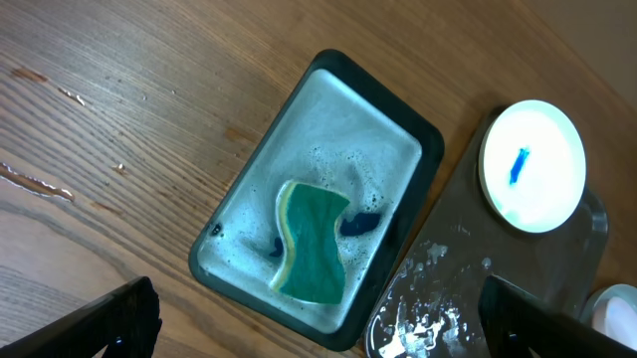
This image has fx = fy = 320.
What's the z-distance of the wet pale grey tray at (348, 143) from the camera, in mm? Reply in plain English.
That's 378 mm.
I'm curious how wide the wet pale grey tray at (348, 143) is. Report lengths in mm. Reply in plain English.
Roughly 201 mm.
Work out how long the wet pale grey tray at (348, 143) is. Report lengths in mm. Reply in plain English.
Approximately 296 mm.
